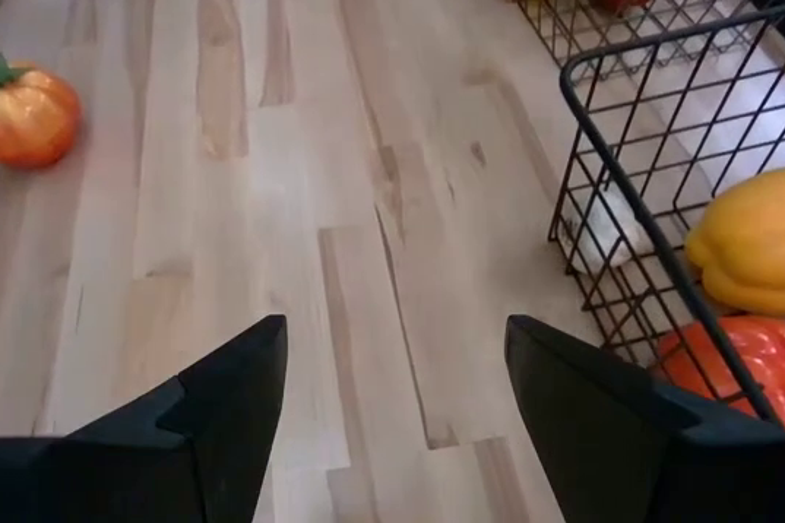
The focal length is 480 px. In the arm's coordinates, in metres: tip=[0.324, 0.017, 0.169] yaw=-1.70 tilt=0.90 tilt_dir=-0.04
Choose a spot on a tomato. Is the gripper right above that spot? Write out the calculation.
Tomato: at (19, 102)
Where the gripper would land: (419, 459)
Gap right in the picture ≈ -0.273 m
Gap up in the picture ≈ 0.230 m
Picture right, in the arm's axes = (cos(yaw), sin(yaw)) = (cos(-1.70), sin(-1.70)) = (-0.129, -0.992)
Picture up, in the arm's axes = (-sin(yaw), cos(yaw)) = (0.992, -0.129)
Move = gap right * picture right + gap up * picture up = -0.273 * (-0.129, -0.992) + 0.230 * (0.992, -0.129) = (0.263, 0.241) m
New position = tip + move = (0.324, 0.017) + (0.263, 0.241) = (0.587, 0.258) m
Distance to move = sqrt(0.263^2 + 0.241^2) = 0.357 m
Lined up (within 0.02 m)? 0.357 >= 0.02, so no
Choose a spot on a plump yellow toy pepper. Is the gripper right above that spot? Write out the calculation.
Plump yellow toy pepper: at (760, 241)
Where the gripper would land: (419, 459)
Gap right in the picture ≈ 0.179 m
Gap up in the picture ≈ 0.092 m
Picture right, in the arm's axes = (cos(yaw), sin(yaw)) = (cos(-1.70), sin(-1.70)) = (-0.129, -0.992)
Picture up, in the arm's axes = (-sin(yaw), cos(yaw)) = (0.992, -0.129)
Move = gap right * picture right + gap up * picture up = 0.179 * (-0.129, -0.992) + 0.092 * (0.992, -0.129) = (0.068, -0.189) m
New position = tip + move = (0.324, 0.017) + (0.068, -0.189) = (0.392, -0.172) m
Distance to move = sqrt(0.068^2 + (-0.189)^2) = 0.201 m
Lined up (within 0.02 m)? 0.201 >= 0.02, so no
